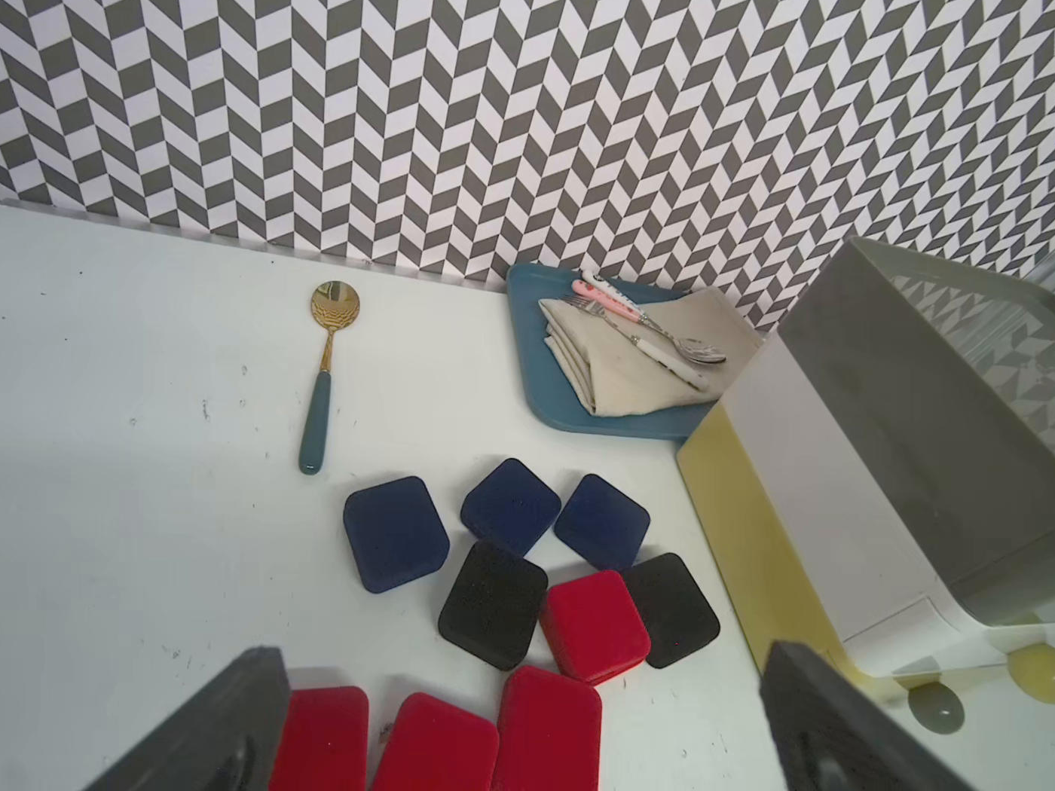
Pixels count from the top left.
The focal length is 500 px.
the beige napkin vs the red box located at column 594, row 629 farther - the beige napkin
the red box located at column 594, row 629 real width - 6.2 centimeters
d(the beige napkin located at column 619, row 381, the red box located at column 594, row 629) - 20.8 centimeters
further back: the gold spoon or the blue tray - the blue tray
